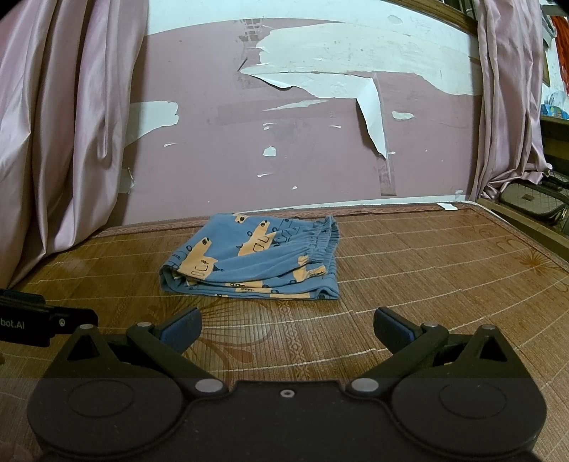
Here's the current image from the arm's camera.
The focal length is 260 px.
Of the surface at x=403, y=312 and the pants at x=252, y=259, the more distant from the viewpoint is the pants at x=252, y=259.
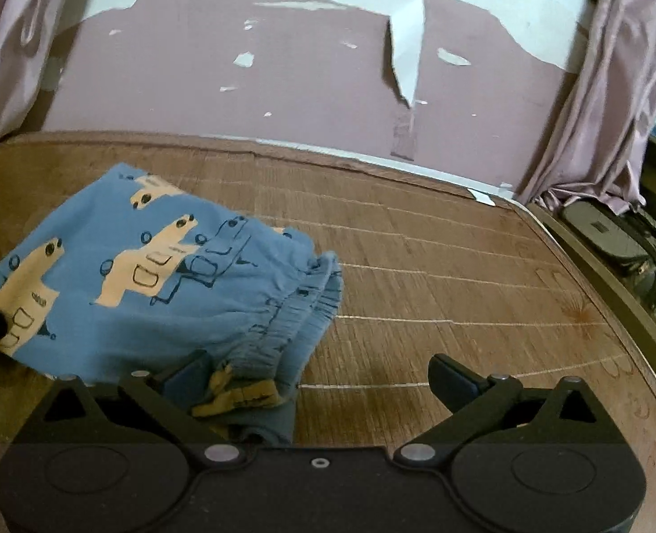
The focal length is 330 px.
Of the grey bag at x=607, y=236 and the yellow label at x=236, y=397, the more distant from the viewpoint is the grey bag.
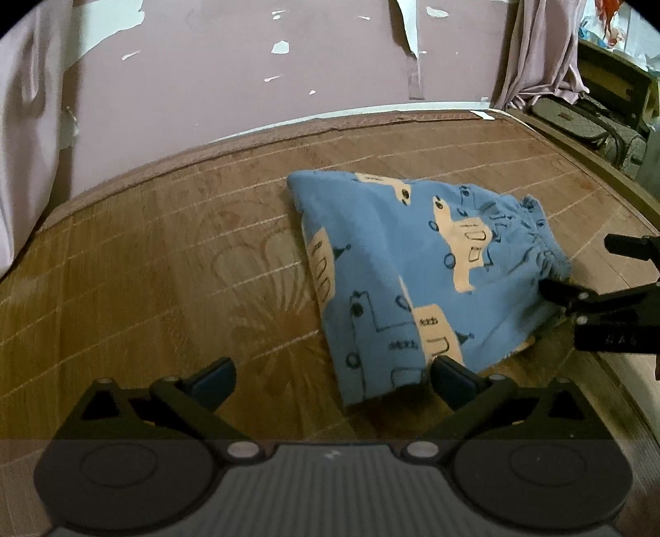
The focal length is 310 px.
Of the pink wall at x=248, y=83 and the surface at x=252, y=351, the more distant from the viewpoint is the pink wall at x=248, y=83.
